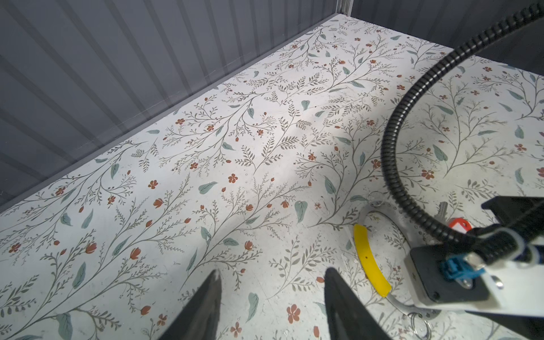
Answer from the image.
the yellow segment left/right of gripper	right
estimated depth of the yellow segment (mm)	235
